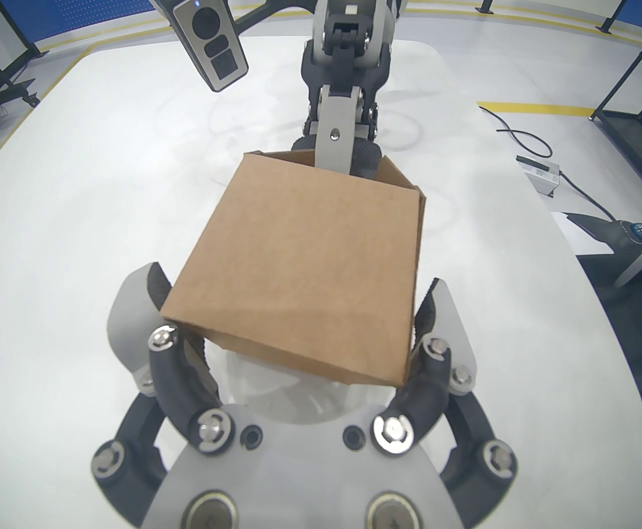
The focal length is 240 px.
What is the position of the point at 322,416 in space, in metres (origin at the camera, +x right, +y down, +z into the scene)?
(0.009, 0.083, 0.132)

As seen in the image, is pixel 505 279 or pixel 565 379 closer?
pixel 565 379

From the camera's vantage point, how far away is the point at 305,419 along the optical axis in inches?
5.18

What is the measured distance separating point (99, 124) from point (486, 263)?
1.393ft

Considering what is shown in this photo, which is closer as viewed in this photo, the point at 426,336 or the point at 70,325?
the point at 426,336

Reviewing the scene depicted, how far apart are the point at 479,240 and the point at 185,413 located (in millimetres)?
225

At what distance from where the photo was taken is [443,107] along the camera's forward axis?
0.286 m

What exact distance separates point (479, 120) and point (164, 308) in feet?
1.233

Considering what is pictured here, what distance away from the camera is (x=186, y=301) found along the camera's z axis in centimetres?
8.2

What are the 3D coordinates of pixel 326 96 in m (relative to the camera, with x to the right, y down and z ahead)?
(0.011, -0.091, 0.124)

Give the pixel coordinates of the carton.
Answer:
[306,260]

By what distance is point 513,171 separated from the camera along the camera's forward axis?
23.4 centimetres

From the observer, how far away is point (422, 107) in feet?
0.930

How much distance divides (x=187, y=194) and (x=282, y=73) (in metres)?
0.233

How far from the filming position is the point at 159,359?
73mm

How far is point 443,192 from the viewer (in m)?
0.216

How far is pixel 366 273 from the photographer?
0.088 m

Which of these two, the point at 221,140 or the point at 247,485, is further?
the point at 221,140
